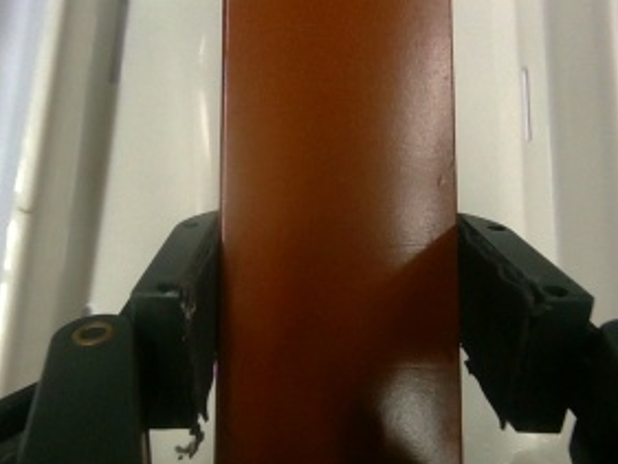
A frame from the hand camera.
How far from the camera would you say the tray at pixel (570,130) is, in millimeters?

201

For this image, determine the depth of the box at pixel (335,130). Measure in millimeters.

82

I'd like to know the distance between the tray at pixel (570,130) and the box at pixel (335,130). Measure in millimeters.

159

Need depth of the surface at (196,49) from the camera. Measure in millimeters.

178

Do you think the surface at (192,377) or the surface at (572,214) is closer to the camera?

surface at (192,377)

